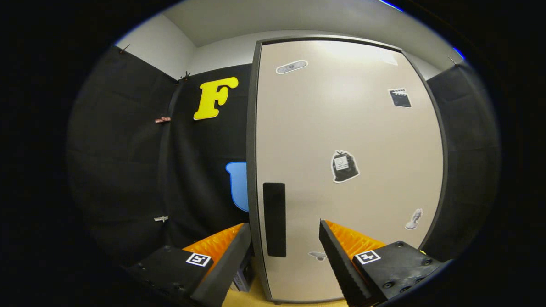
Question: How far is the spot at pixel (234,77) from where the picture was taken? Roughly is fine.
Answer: around 76 cm

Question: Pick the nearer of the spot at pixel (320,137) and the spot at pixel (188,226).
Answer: the spot at pixel (320,137)

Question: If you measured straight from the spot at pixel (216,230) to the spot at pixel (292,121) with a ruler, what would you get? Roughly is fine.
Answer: around 79 cm

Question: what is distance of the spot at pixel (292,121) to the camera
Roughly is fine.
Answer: around 23 cm

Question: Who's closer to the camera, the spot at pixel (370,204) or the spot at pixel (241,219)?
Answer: the spot at pixel (370,204)

